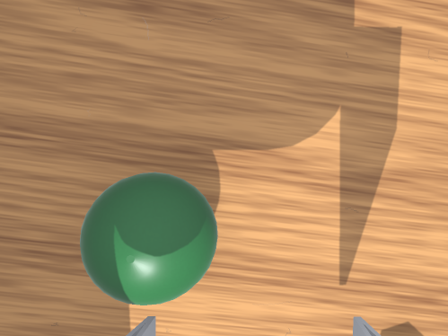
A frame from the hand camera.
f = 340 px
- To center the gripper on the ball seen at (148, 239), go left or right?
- Left
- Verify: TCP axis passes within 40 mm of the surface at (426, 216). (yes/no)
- No
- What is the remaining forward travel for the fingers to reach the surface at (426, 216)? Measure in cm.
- 2 cm
